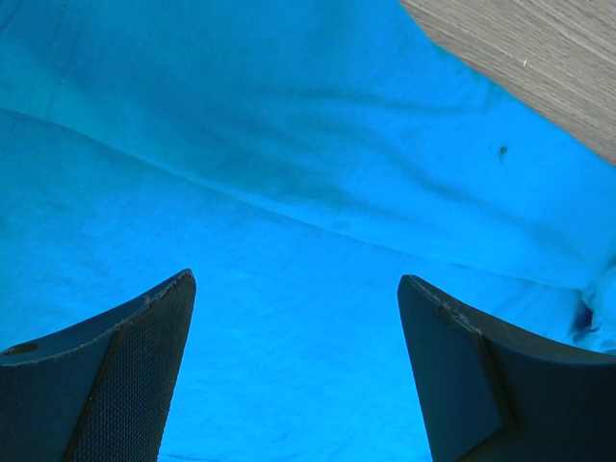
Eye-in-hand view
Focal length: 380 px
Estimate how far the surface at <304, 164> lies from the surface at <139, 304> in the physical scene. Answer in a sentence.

In the real scene, the surface at <139, 304> and the surface at <304, 164> are separated by 12.3 cm, point to point.

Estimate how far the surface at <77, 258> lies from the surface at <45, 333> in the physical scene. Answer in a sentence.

In the real scene, the surface at <45, 333> and the surface at <77, 258> are separated by 5.0 cm, point to point.

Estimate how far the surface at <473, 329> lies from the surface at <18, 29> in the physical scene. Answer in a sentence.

In the real scene, the surface at <18, 29> and the surface at <473, 329> are separated by 19.1 cm, point to point.

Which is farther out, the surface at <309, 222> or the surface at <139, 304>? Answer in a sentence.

Of the surface at <309, 222> and the surface at <139, 304>, the one farther from the camera is the surface at <309, 222>.

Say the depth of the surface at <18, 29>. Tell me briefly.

The depth at the surface at <18, 29> is 14.5 cm.

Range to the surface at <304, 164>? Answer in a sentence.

Looking through the camera, the surface at <304, 164> is about 20.5 cm away.

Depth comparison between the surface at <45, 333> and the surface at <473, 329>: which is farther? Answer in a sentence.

Measured from the camera, the farther of the surface at <45, 333> and the surface at <473, 329> is the surface at <45, 333>.

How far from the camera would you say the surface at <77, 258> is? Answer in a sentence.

From the look of it, the surface at <77, 258> is 19.0 cm from the camera.

